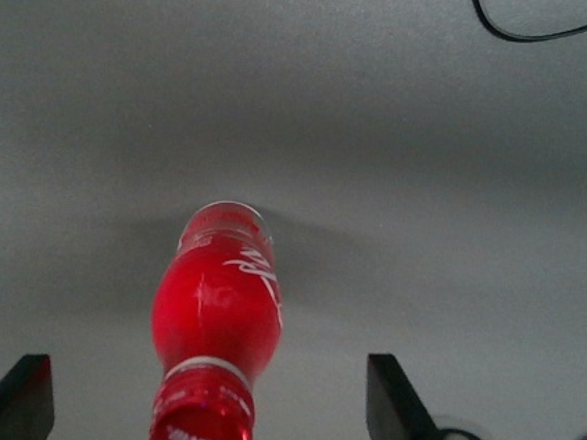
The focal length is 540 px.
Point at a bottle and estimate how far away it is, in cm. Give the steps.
Position in the image: (217, 304)
Edges: (154, 344), (276, 345)
Span in the image = sqrt((276 - 154)**2 + (345 - 344)**2) = 122 px
Real span ~ 4.3 cm
Distance = focal length * real span / span in the image = 540 * 4.3 / 122 = 19.0 cm
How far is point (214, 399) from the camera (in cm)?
13.8
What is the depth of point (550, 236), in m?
0.32
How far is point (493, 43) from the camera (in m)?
0.30
